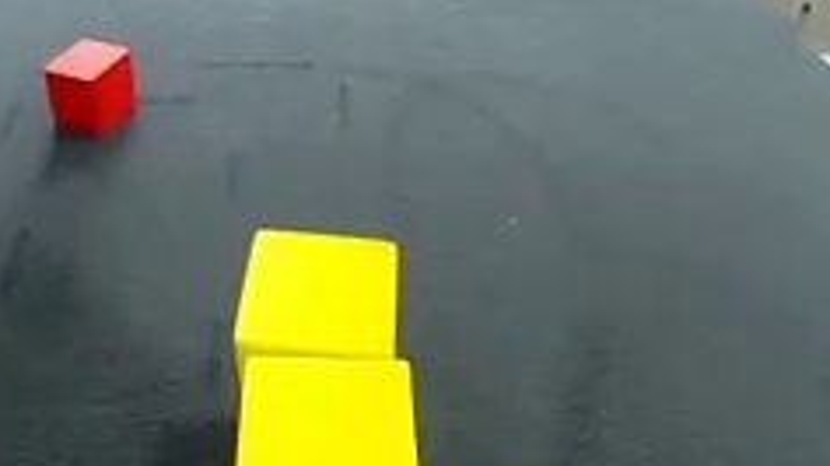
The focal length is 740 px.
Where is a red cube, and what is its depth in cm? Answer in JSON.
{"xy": [92, 78], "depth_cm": 29.6}
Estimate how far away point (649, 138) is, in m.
0.351
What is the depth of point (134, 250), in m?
0.270
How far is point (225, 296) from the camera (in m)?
0.260
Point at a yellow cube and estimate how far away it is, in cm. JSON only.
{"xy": [327, 429], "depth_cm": 12.6}
